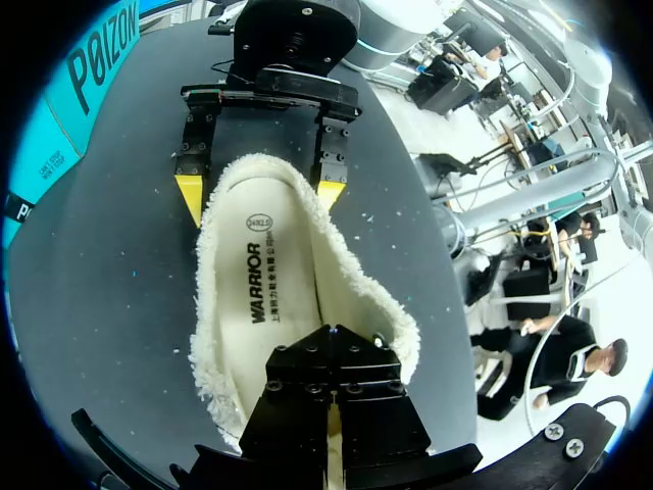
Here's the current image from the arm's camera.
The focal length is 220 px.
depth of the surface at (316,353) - 83 millimetres.
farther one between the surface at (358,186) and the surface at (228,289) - The surface at (358,186).
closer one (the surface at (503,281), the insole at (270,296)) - The insole at (270,296).
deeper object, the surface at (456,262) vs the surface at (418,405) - The surface at (456,262).
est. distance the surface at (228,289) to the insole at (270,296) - 29 millimetres.
